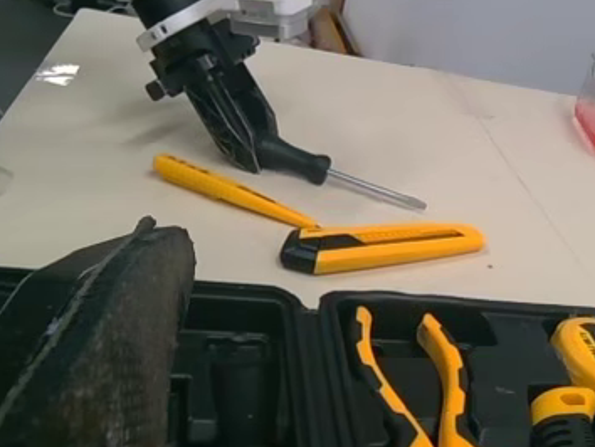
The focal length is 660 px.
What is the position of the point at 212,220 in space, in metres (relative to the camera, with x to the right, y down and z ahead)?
(-0.050, -0.003, 0.401)

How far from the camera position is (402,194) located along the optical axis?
1.543 ft

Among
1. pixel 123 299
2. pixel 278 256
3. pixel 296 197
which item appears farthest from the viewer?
pixel 296 197

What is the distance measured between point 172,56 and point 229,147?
0.227ft

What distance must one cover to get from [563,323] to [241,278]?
0.17m

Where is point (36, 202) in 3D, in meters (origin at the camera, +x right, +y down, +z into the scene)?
(-0.143, -0.013, 0.385)

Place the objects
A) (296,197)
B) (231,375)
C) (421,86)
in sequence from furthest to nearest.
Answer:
(421,86) > (296,197) > (231,375)

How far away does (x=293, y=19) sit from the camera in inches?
16.22

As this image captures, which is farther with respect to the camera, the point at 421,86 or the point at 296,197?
the point at 421,86

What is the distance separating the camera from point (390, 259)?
39.3 cm

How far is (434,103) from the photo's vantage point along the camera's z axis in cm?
64.9

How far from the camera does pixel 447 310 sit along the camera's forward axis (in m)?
0.32

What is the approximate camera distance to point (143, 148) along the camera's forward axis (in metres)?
0.45

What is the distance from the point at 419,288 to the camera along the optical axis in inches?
14.97

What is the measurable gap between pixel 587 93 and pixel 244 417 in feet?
1.79

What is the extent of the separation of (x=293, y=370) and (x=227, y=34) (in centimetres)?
24.5

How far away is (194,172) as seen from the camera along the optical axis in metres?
0.42

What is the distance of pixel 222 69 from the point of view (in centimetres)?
43.4

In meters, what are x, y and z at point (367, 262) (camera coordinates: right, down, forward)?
(0.040, 0.022, 0.385)

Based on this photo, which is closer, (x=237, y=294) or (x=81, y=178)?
(x=237, y=294)

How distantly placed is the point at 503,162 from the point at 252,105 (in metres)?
0.23

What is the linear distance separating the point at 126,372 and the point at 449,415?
0.710 ft

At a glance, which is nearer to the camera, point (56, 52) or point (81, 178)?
point (81, 178)
